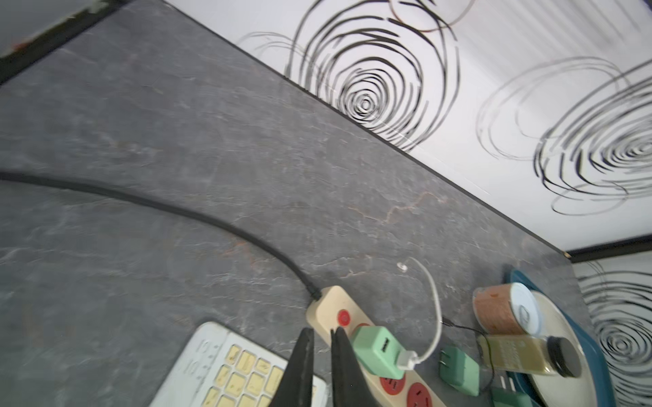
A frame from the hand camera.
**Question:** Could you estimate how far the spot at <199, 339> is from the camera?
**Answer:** 21.0 cm

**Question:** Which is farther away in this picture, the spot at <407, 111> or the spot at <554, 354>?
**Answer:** The spot at <407, 111>

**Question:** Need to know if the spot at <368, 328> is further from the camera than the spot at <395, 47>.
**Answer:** No

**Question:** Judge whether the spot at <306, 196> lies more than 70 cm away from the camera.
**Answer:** No

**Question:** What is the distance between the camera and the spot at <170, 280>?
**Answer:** 22.0 cm

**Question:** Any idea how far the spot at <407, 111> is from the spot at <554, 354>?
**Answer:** 40.9 cm

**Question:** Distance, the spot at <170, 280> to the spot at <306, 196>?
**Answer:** 18.2 cm

